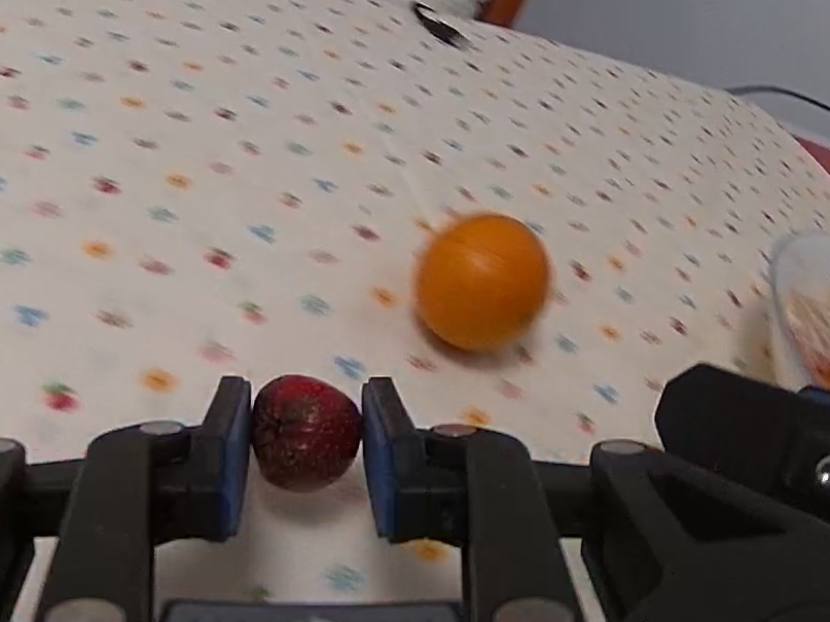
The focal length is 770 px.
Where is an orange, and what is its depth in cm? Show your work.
Position in the image: (481, 282)
Edges: (482, 212), (482, 355)
Size in pixels = 355 - 212 = 143 px
Real size ~ 4.3 cm
Depth = focal length * real size / size in pixels = 770 * 4.3 / 143 = 23.2 cm
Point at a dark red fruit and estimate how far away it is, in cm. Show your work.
Position in the image: (305, 432)
Edges: (306, 375), (306, 491)
Size in pixels = 491 - 375 = 116 px
Real size ~ 2.3 cm
Depth = focal length * real size / size in pixels = 770 * 2.3 / 116 = 15.3 cm
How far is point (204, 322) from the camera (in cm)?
21.3
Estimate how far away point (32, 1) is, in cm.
34.1
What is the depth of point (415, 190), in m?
0.301
